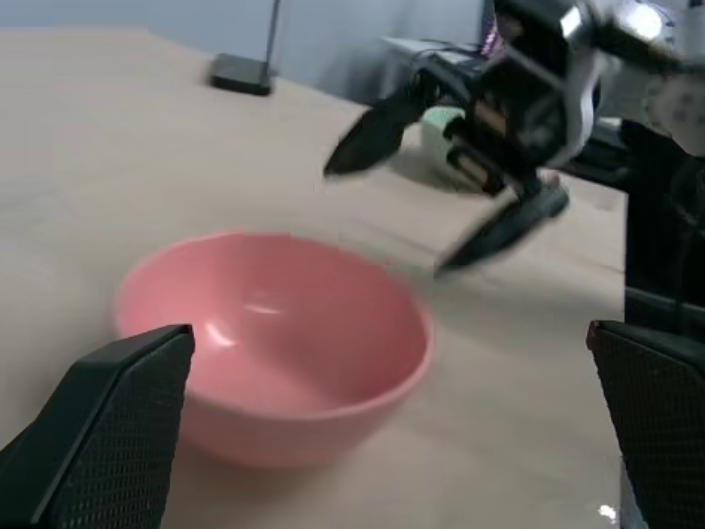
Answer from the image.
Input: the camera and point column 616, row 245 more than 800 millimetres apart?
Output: No
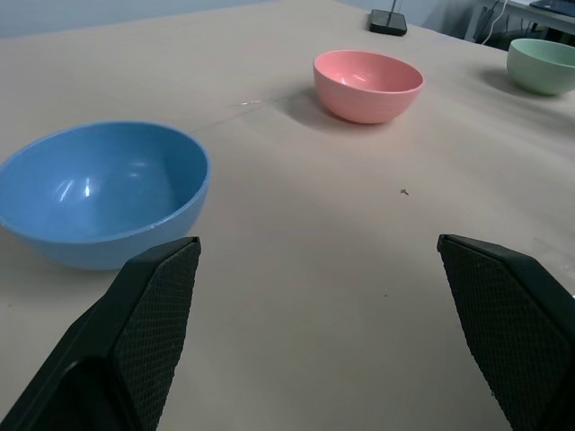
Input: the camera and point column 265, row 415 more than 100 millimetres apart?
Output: Yes
